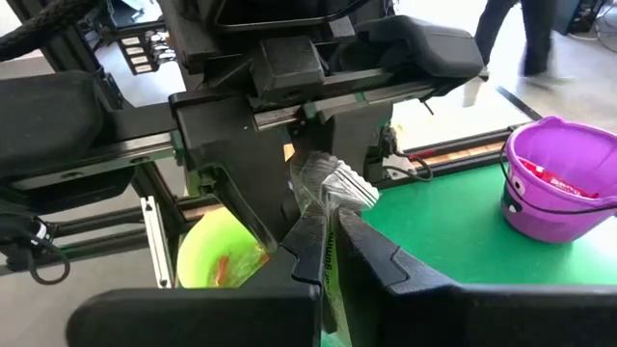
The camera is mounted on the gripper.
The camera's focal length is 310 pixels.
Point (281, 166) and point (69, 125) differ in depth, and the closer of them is point (69, 125).
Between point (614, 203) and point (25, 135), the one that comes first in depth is point (25, 135).
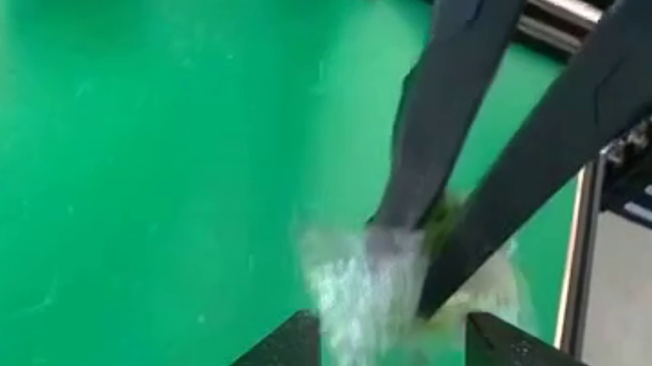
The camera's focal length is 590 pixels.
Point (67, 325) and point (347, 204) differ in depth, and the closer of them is point (67, 325).
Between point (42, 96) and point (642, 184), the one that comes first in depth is point (42, 96).
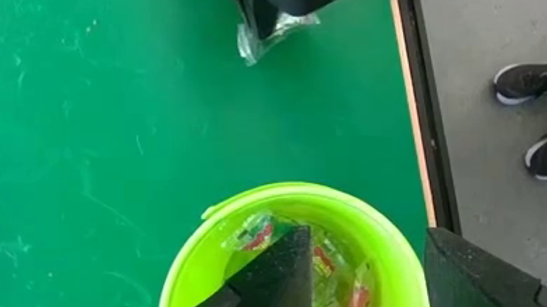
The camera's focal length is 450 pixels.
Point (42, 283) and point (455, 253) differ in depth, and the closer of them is point (455, 253).
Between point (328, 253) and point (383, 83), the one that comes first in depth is point (328, 253).
